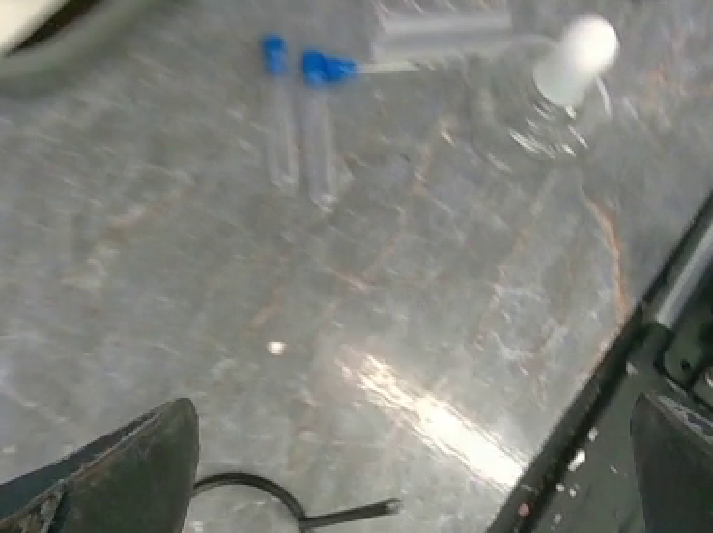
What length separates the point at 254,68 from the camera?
43.6 centimetres

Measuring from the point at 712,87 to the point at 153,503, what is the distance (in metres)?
0.472

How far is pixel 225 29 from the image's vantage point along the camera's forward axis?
1.440 ft

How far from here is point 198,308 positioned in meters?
0.402

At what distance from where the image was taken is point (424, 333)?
16.41 inches

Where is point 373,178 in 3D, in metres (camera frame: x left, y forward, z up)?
(-0.011, 0.433, 0.049)

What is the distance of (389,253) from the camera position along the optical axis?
424mm

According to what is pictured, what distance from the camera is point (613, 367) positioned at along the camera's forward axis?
43.2cm

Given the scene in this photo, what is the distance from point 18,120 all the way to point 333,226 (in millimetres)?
170

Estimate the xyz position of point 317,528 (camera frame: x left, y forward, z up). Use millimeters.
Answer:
(20, 385, -135)

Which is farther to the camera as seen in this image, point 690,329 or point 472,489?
point 690,329

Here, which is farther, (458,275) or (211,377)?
(458,275)

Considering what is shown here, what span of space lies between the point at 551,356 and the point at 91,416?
0.247m

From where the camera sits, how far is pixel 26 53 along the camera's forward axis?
353mm

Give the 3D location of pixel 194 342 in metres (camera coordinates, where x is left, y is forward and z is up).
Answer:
(0.083, 0.397, -0.040)

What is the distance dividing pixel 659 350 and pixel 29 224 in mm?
354

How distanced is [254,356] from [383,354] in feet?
0.226

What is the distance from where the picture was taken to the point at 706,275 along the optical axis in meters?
0.448

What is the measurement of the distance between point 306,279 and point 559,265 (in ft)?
0.486

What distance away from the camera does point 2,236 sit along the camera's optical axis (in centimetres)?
39.5

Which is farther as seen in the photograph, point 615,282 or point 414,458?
point 615,282
